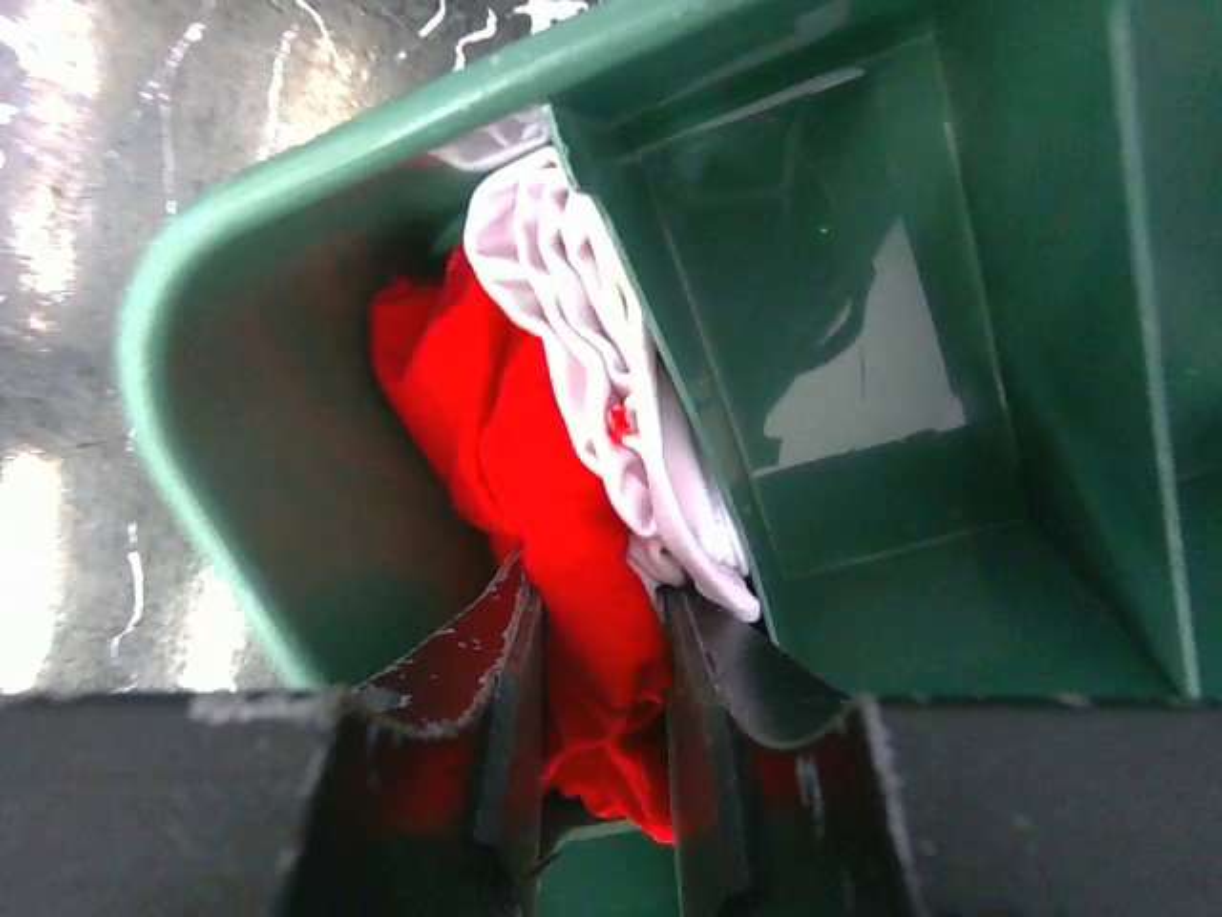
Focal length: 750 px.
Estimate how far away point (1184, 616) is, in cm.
11.1
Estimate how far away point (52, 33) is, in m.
0.154
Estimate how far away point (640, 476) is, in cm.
11.8
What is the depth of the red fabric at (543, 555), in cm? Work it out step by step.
Actual size ~ 10.6 cm
Edges: (434, 287), (659, 839)
Size in the image = sqrt((659 - 434)**2 + (839 - 287)**2) = 596 px
Depth = focal length * actual size / size in the image = 750 * 10.6 / 596 = 13.3 cm
